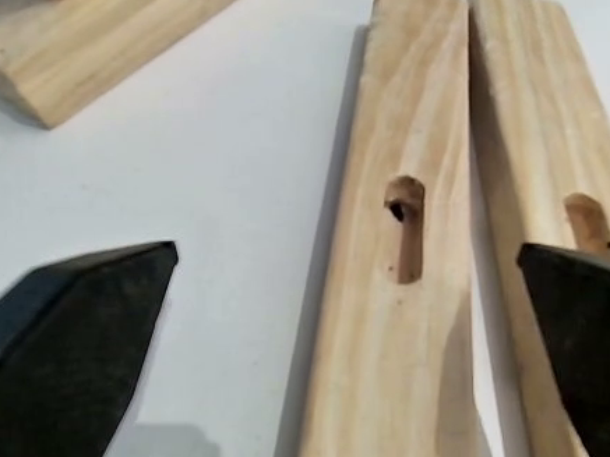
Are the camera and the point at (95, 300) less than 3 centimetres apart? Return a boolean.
False
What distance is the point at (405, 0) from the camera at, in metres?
0.158 metres.
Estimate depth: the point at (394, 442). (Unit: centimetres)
8.0 centimetres.
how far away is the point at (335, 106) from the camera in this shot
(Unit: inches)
6.2 inches.
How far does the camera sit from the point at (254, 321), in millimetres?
114 millimetres.
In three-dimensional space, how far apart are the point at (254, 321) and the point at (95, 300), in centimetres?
5.1 centimetres.
